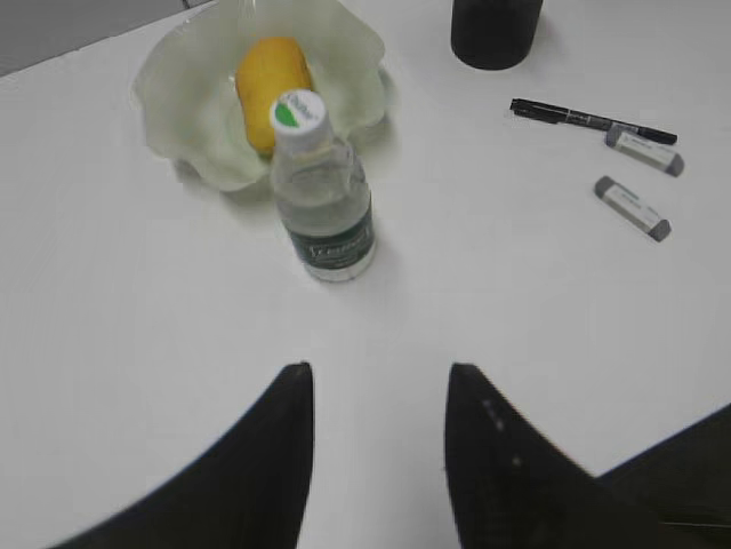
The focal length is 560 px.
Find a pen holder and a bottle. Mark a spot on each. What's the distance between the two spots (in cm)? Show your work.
Pen holder: at (493, 31), depth ≈ 48.7 cm
Bottle: at (321, 189), depth ≈ 33.6 cm
Offset across the image ≈ 20.5 cm
Depth offset = 48.7 - 33.6 = 15.1 cm
Distance = √(offset across the image² + depth offset²) = √(20.5² + 15.1²) = 25.5 cm
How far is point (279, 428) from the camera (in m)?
0.089
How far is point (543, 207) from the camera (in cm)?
45.5
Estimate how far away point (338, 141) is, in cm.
32.7
